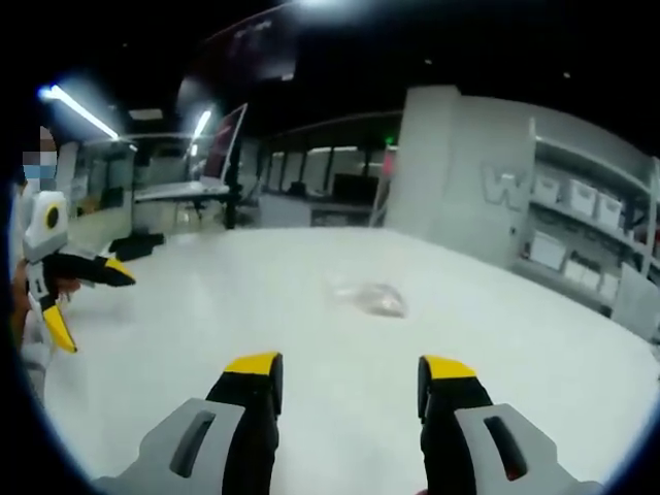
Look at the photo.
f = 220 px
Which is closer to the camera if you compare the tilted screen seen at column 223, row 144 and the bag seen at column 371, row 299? That's the bag.
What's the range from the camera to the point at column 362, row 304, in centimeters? The camera is 33.4 centimeters from the point at column 362, row 304.
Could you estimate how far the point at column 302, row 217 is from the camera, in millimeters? Estimated at 2250 millimeters.
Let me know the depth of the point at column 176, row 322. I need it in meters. Depth: 0.193 meters.
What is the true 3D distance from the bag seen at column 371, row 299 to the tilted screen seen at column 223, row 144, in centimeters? Close to 59.1 centimeters.
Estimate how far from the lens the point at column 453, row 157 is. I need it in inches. 91.1 inches, roughly.
